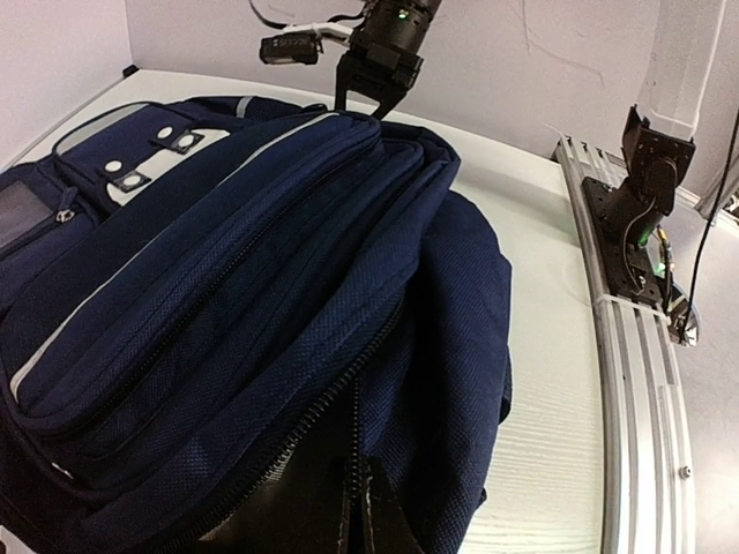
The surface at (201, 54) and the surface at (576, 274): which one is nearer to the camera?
It's the surface at (576, 274).
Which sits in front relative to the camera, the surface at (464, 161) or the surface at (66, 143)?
The surface at (66, 143) is nearer.
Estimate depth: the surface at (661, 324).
Around 32.0 centimetres.
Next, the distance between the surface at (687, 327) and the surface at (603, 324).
They're about 12.8 centimetres apart.
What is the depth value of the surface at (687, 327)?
The depth is 32.1 centimetres.
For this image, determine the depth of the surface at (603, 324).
31.8 centimetres.
